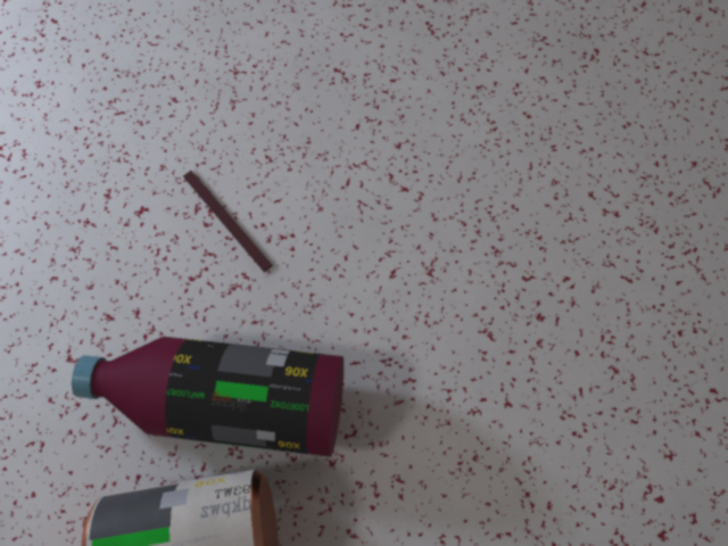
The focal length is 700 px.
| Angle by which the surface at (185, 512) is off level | 24 degrees |
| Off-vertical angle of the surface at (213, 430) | 33 degrees |
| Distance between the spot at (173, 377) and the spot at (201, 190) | 18 centimeters |
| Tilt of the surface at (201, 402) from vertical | 68 degrees |
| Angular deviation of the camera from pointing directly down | 21 degrees |
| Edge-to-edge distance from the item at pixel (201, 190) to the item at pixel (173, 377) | 7 centimeters |
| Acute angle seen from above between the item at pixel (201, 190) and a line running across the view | 50 degrees |
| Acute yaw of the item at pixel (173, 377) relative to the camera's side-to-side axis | 7 degrees |
